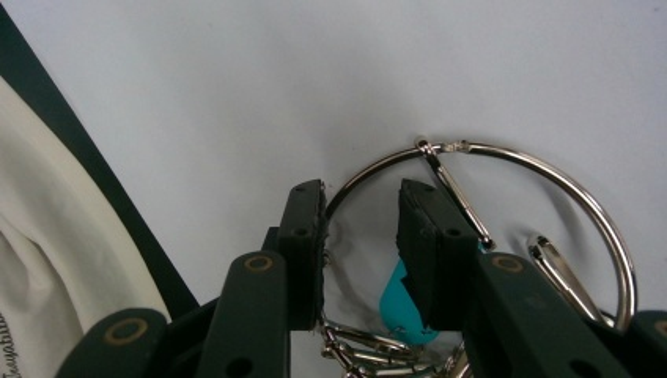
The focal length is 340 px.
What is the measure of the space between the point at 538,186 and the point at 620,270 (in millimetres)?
34

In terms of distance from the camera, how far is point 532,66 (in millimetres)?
94

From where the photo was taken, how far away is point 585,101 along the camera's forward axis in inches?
3.65

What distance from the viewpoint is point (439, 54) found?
9.8cm

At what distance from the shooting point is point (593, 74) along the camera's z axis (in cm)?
9.1

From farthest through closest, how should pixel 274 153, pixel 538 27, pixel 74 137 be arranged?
pixel 74 137 > pixel 274 153 > pixel 538 27

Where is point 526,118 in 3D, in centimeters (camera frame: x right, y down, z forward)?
(5.5, -2.0, 9.7)

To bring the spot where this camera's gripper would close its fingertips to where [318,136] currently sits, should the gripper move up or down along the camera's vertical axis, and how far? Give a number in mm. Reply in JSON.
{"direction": "up", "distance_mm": 24}

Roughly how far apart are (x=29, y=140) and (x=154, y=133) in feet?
0.51

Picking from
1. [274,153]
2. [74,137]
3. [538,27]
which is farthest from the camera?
[74,137]

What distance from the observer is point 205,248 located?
0.14m

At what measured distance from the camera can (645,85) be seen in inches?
3.49

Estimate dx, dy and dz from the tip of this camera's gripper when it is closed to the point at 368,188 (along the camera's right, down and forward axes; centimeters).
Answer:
(0.3, -0.7, 0.1)

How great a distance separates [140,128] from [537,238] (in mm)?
143

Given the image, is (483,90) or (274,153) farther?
(274,153)

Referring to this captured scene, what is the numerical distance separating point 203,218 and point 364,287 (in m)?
0.07

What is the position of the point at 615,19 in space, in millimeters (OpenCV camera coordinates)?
(72, -43, 87)

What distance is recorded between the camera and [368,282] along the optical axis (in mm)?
123

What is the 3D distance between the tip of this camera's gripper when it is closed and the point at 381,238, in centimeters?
1.4

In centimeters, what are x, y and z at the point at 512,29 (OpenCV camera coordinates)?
(4.9, -4.3, 9.3)

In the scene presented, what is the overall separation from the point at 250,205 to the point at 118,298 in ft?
0.58

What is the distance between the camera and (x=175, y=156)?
0.13m

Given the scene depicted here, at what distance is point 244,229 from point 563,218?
107 millimetres

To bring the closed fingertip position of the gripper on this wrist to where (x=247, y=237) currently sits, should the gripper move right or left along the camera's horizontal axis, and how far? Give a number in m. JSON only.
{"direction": "left", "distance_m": 0.041}

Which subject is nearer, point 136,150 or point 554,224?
point 554,224

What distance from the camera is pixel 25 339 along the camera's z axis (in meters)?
0.22

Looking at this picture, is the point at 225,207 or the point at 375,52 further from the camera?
the point at 225,207
